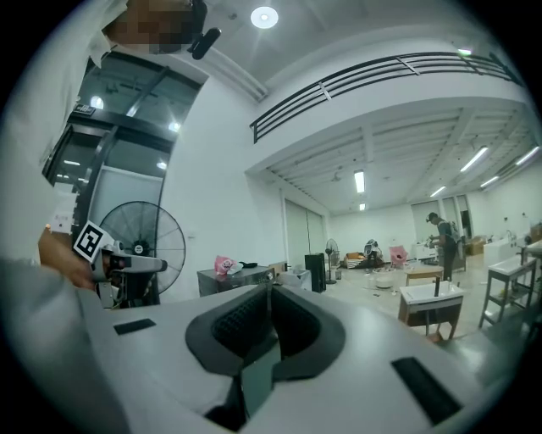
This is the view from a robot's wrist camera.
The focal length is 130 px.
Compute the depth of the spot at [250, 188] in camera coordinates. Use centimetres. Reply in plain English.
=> In camera coordinates, the spot at [250, 188] has a depth of 228.1 centimetres.
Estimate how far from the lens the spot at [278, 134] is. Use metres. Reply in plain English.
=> From the lens, the spot at [278, 134] is about 1.755 metres away.
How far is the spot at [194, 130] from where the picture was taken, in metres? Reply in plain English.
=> Along the camera's viewing axis, the spot at [194, 130] is 1.518 metres out.
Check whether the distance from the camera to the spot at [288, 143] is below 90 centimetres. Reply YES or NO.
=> NO
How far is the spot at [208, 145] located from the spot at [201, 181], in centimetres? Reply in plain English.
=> In the real scene, the spot at [208, 145] and the spot at [201, 181] are separated by 65.4 centimetres, point to point.
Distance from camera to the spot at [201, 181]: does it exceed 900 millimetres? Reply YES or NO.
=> YES
